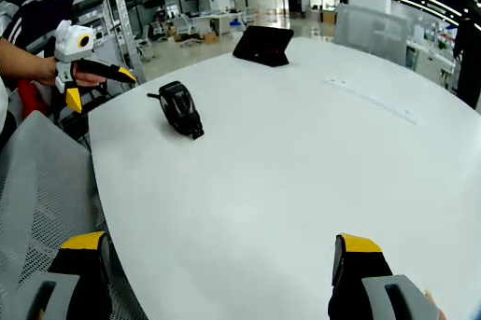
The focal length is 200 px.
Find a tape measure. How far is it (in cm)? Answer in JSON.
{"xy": [179, 106], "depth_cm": 32.7}
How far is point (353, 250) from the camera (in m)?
0.076
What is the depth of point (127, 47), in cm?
93.2
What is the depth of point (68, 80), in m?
0.254
